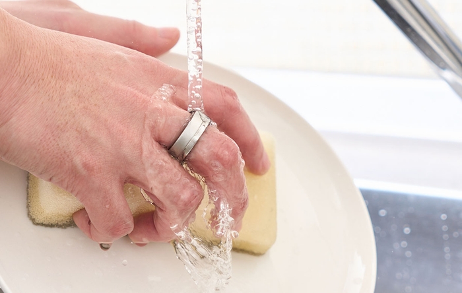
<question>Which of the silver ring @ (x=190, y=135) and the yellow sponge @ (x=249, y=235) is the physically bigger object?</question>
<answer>The yellow sponge, I'd say.</answer>
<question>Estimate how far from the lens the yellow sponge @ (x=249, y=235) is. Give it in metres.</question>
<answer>0.291 m or so.</answer>
